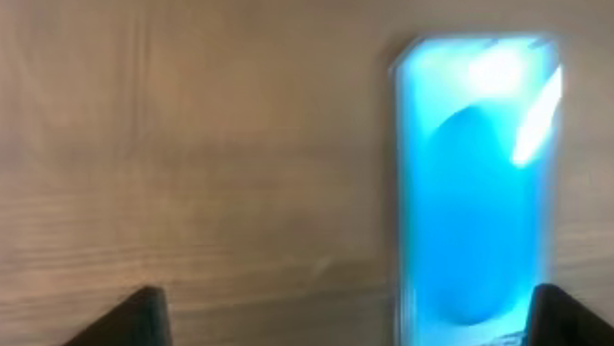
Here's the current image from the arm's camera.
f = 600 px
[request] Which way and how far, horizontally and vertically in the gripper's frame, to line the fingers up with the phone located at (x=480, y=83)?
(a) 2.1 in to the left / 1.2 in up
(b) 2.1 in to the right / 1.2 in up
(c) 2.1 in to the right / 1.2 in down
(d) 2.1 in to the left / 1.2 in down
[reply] (c)
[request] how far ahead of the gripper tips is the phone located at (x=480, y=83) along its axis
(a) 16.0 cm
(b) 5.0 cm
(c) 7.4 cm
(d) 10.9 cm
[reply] (a)
